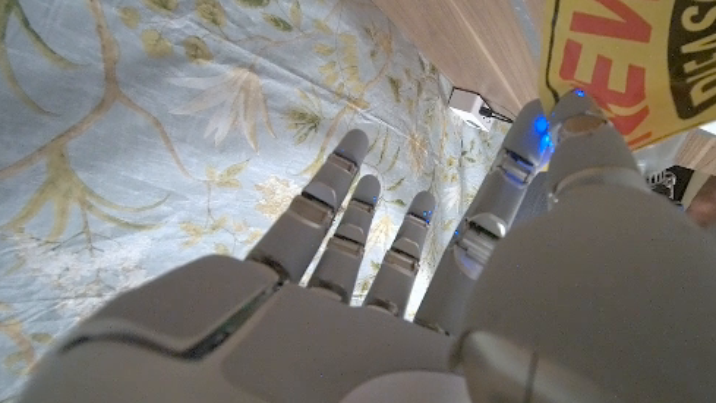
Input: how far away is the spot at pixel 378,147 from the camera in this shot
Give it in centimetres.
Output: 61 centimetres.
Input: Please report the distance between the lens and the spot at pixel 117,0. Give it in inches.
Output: 15 inches.
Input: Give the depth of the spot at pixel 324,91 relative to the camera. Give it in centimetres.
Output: 52 centimetres.
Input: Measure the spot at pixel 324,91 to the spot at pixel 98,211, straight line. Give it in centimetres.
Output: 31 centimetres.
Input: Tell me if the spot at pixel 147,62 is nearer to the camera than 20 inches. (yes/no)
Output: Yes.
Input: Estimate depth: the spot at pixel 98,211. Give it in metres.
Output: 0.41 metres.
